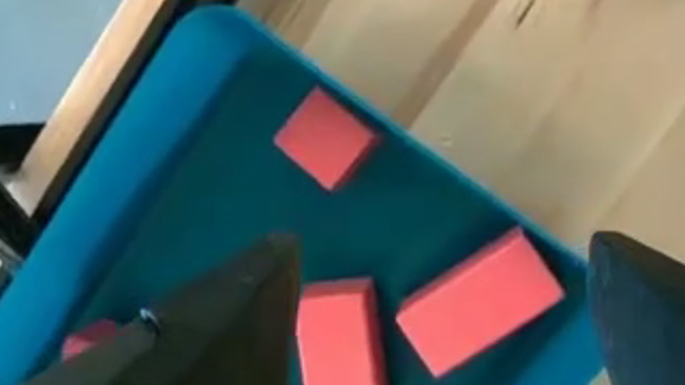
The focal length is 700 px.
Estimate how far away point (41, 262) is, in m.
0.262
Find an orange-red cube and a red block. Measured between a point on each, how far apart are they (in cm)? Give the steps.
Orange-red cube: at (326, 137), depth: about 27.6 cm
Red block: at (497, 289), depth: about 26.6 cm
Gap in the image plane: about 8.9 cm
Depth gap = 27.6 - 26.6 = 1.0 cm
Distance = sqrt(gap in the image plane^2 + depth gap^2) = sqrt(8.9^2 + 1.0^2) = 9.0 cm
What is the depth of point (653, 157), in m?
0.287
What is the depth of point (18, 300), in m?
0.265
